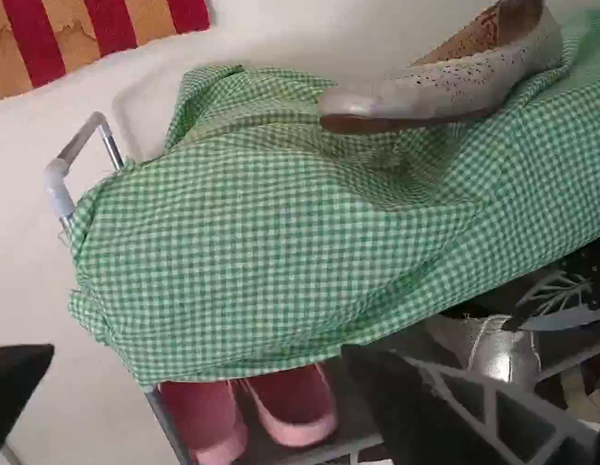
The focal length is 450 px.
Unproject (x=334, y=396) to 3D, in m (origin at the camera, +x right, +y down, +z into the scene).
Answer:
(0.044, 0.185, 0.519)

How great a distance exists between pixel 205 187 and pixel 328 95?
0.106 meters

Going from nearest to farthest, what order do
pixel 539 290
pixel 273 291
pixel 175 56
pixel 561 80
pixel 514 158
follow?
pixel 273 291 → pixel 514 158 → pixel 561 80 → pixel 539 290 → pixel 175 56

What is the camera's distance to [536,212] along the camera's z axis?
32.0 centimetres

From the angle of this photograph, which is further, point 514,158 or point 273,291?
point 514,158

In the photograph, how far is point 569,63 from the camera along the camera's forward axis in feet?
1.334

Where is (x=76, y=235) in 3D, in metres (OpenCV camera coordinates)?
(-0.148, 0.002, 0.283)

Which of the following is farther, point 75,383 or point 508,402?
point 75,383

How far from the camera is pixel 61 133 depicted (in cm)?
54.7

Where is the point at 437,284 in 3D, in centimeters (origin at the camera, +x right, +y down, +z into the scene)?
(9.0, 3.4, 31.0)

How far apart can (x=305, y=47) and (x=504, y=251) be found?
0.398 meters

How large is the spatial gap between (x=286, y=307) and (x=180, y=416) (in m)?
0.240

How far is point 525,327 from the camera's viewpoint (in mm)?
387

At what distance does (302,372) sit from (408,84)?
1.125 ft

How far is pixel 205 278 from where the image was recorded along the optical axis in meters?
0.285

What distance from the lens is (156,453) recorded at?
77.4cm

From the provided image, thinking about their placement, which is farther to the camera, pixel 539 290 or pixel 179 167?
pixel 539 290

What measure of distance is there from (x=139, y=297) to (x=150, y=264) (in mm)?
24

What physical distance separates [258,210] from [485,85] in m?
0.175

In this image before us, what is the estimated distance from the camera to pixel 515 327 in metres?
0.387

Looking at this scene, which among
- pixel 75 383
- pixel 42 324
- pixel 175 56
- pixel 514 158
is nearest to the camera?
pixel 514 158

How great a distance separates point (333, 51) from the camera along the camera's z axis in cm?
60.7

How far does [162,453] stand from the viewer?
2.551 ft
